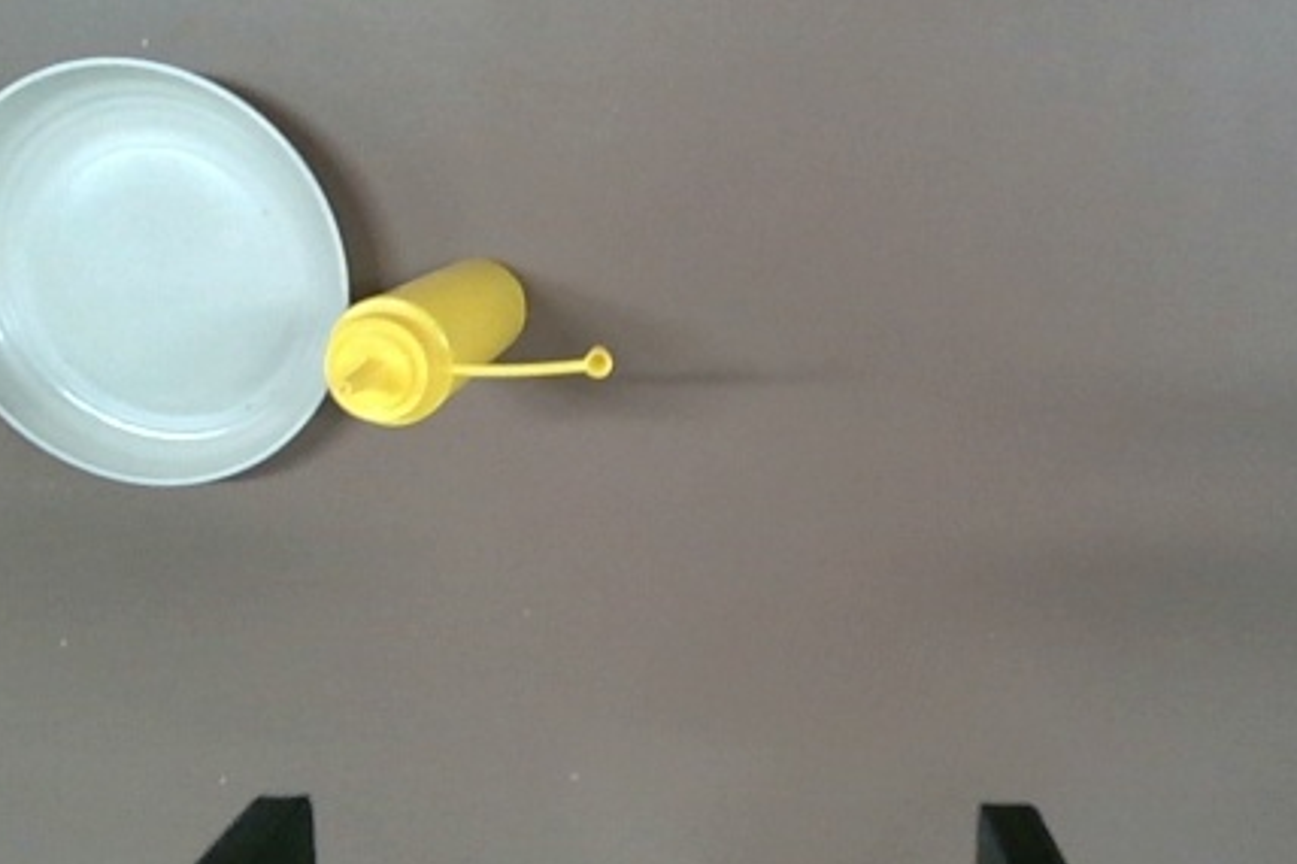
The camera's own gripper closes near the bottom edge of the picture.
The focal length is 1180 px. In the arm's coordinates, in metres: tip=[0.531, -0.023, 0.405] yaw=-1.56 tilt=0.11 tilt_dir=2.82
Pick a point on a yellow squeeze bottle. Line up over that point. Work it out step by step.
Yellow squeeze bottle: pixel (428, 334)
Going straight down, the gripper lands at: (734, 344)
Error right in the image ≈ -0.107 m
Error up in the image ≈ 0.028 m
Image right, in the arm's axes = (cos(yaw), sin(yaw)) = (cos(-1.56), sin(-1.56)) = (0.011, -1.000)
Image up, in the arm's axes = (-sin(yaw), cos(yaw)) = (1.000, 0.011)
Move = error right * image right + error up * image up = -0.107 * (0.011, -1.000) + 0.028 * (1.000, 0.011) = (0.027, 0.107) m
Goal = tip + move = (0.531, -0.023) + (0.027, 0.107) = (0.558, 0.084) m
Length of the move = sqrt(0.027^2 + 0.107^2) = 0.110 m
Already lined up (within 0.02 m)? 0.110 >= 0.02, so no
